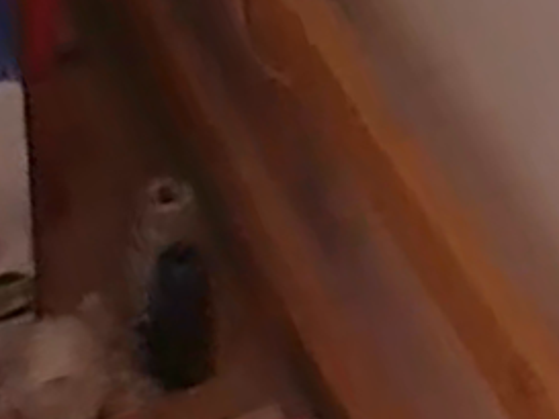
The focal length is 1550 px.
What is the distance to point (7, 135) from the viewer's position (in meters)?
0.839

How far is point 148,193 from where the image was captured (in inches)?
39.40

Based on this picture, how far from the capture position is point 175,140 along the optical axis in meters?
0.997

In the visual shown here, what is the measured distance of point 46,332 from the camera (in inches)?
34.89

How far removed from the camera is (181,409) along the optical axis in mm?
994

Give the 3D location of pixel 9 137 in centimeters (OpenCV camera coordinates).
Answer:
(-14.8, -3.9, 84.1)

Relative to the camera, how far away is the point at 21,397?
89.9 centimetres

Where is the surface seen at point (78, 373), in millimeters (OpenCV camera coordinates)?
(-115, 94, 887)

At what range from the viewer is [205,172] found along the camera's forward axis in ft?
3.268

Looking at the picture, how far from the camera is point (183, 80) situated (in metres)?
0.996

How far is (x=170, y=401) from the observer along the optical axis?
0.992m
